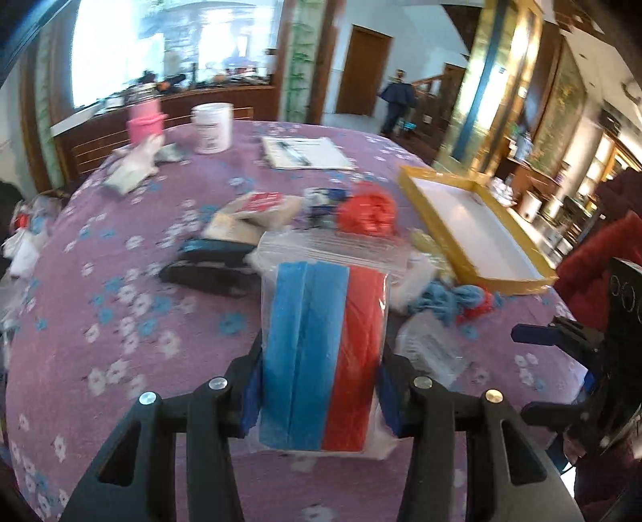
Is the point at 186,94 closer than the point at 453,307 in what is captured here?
No

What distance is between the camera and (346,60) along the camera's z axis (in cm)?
336.5

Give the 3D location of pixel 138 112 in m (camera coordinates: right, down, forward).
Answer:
(-0.371, -0.324, 0.320)

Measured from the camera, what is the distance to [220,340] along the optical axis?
0.195 m

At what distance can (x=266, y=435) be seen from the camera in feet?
0.270

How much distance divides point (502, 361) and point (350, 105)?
205.99 inches

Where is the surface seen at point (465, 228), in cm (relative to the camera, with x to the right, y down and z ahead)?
(26.4, -7.7, 38.9)

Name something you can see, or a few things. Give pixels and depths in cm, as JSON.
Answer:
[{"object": "yellow-rimmed white tray", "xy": [477, 224], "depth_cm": 40.7}]

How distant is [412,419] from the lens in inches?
2.48

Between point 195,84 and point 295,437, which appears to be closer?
point 295,437

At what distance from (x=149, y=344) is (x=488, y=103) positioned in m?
2.445

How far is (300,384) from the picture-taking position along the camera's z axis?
87 millimetres

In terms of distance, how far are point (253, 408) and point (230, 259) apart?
0.526 feet

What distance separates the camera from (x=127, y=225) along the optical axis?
0.889ft

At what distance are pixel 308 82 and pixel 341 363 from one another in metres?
1.485

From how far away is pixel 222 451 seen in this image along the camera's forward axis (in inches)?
1.83

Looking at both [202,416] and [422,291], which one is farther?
[422,291]

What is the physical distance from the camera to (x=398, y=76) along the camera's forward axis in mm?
2391
